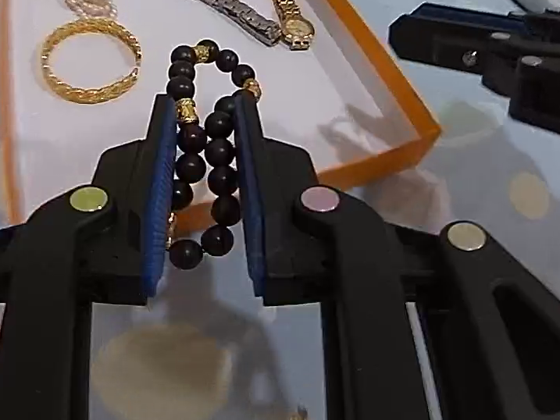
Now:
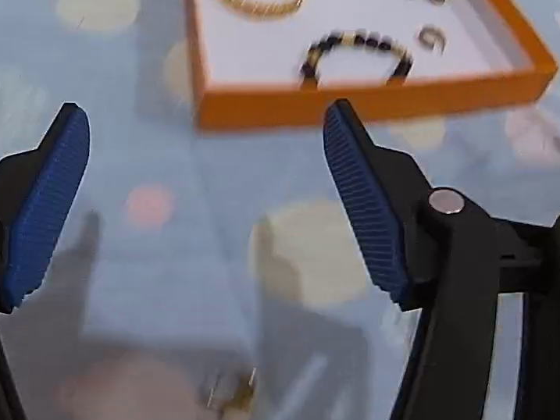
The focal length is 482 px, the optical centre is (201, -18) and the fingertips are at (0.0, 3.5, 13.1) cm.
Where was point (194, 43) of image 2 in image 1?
[9, 146]
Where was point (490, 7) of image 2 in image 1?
[360, 52]
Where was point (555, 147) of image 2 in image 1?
[443, 213]
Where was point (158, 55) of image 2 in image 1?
out of view
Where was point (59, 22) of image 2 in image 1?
out of view
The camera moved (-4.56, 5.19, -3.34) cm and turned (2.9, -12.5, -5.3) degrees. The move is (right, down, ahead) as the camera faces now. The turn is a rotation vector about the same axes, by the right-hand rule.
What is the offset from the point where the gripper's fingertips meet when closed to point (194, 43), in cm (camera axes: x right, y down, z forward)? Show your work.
In image 1: (9, 146)
Lens distortion: too large to triangulate
Depth ≈ 24.6 cm
Right of the camera = (x - centre x) × depth / focal length = (194 - 201) × 24.6 / 482 = -0.4 cm
Down from the camera = (y - centre y) × depth / focal length = (43 - (-18)) × 24.6 / 482 = 3.1 cm
From the fingertips = (right, down, depth) - fingertips = (-0.4, 3.1, 24.6) - (0.0, 3.5, 13.1) = (-0.4, -0.4, 11.5) cm
Is that point where the fingertips would close? no
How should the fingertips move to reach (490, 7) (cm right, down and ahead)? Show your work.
In image 1: (360, 52)
Lens distortion: noticeable, but triangulation still works here
With the camera's turn undone = (360, 52) rotated by (-2.9, 12.5, 5.3) degrees = (481, 107)
Parallax in y = 107 - 7 = 100 px
Pixels from centre = 107 - (-18) = 125 px
Depth = (focal length × move down - pixels from centre × move ahead) / parallax = (482 × 5.19 - 125 × (-3.34)) / 100 = (2501.58 - (-417.5)) / 100 = 2919.08 / 100 = 29.2 cm
Right of the camera ≈ 20.1 cm
Down from the camera ≈ 1.7 cm
From the fingertips = (right, down, depth) - fingertips = (20.1, 1.7, 29.2) - (0.0, 3.5, 13.1) = (20.1, -1.8, 16.1) cm
Is that point where the fingertips would close? no
